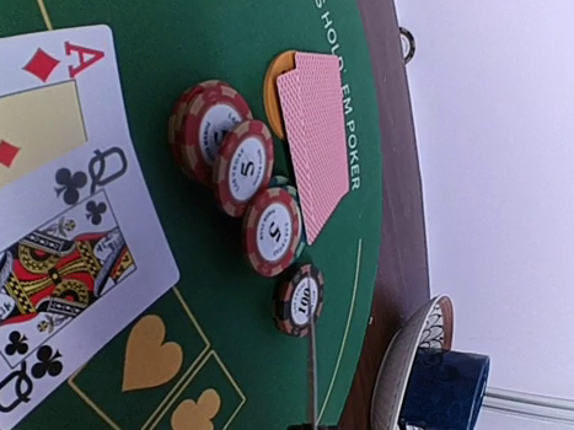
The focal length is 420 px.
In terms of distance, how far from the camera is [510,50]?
33.1 centimetres

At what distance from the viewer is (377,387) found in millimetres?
349

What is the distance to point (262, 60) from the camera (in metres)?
0.188

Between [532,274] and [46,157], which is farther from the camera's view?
[532,274]

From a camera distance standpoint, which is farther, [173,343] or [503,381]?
[503,381]

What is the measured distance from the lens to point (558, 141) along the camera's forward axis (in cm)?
34.9

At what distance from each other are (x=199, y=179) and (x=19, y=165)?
0.068 metres

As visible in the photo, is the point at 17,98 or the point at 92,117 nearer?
the point at 17,98

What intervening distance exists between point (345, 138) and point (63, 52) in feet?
0.613

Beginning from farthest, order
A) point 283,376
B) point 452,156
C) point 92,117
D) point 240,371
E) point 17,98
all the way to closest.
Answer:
point 452,156
point 283,376
point 240,371
point 92,117
point 17,98

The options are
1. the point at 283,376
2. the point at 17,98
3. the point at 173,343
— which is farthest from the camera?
the point at 283,376

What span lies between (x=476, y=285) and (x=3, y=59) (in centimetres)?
53.9

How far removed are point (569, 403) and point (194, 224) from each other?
2.202ft

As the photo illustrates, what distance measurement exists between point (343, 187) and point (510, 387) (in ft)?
1.756

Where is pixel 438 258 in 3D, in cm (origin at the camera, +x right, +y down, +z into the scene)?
(19.3, 5.6, 50.8)

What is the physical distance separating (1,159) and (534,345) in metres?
0.622

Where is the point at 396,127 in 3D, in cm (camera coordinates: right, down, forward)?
(9.4, -7.6, 34.7)

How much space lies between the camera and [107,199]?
0.128 meters

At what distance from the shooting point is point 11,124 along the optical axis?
0.098 metres

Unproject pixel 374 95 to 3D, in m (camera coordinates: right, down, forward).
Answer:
(0.064, -0.089, 0.297)

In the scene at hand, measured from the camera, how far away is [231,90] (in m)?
0.159

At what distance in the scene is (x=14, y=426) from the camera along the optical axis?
9.8 cm

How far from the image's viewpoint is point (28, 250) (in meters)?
0.106
